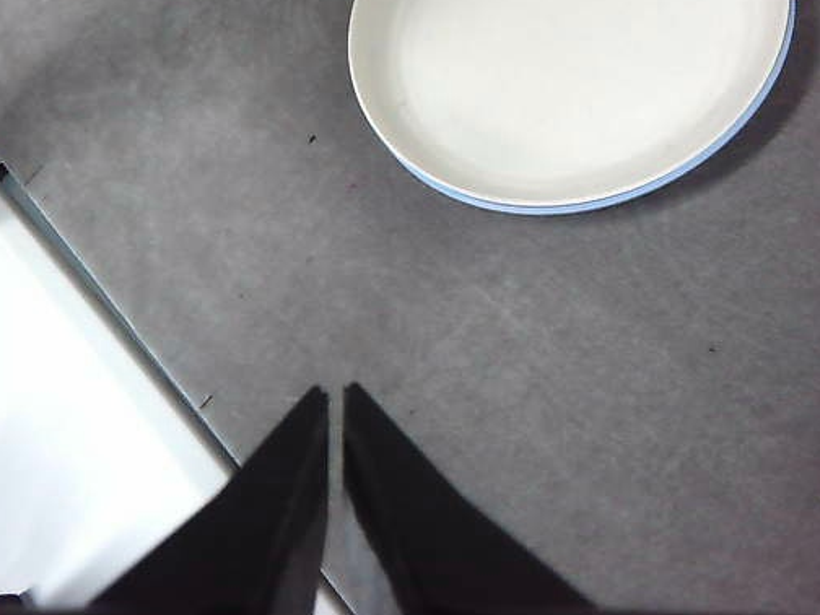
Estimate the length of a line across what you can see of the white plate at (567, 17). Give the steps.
Real size: about 20.5 cm
Edges: (348, 30), (791, 30)
Size in pixels = 791 - 348 = 443 px
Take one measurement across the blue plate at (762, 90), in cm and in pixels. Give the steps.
Real size: about 20.5 cm
Edges: (348, 30), (791, 30)
Size in pixels = 791 - 348 = 443 px
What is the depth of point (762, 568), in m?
0.272
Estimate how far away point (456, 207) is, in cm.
37.4
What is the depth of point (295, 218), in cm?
40.9
